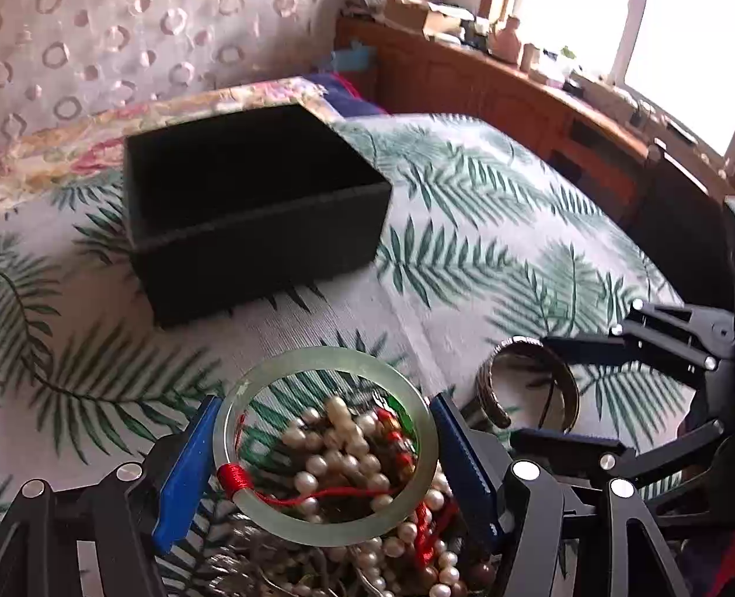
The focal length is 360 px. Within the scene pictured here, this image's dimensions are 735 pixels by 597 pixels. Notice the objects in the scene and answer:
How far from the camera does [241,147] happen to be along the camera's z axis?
229 mm

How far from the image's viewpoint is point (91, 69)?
1.12 metres

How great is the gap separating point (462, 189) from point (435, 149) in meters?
0.07

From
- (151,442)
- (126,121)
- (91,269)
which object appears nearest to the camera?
(151,442)

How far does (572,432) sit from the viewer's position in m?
0.17

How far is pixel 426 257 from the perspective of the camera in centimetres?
23.2

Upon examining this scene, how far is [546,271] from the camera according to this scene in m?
0.25

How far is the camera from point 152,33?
3.961ft

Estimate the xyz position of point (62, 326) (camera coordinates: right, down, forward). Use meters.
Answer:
(-0.172, 0.015, 0.150)

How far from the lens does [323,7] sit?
5.280 ft

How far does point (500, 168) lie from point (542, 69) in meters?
1.25

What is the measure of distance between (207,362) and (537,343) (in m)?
0.18

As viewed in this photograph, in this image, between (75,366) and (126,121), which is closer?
(75,366)

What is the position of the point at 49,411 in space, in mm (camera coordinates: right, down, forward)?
(-156, 56, 119)

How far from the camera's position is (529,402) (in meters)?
0.17

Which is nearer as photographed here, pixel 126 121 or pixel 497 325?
pixel 497 325

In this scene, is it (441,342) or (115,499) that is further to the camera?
(441,342)

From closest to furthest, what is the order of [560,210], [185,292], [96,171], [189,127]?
[185,292] < [189,127] < [560,210] < [96,171]

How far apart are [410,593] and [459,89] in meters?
1.67

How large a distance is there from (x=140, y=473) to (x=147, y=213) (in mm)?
195

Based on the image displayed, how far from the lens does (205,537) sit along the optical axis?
0.354ft

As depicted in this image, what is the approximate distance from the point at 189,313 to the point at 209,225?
5.3 centimetres

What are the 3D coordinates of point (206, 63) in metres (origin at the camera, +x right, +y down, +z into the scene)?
(-0.842, -1.314, 1.519)
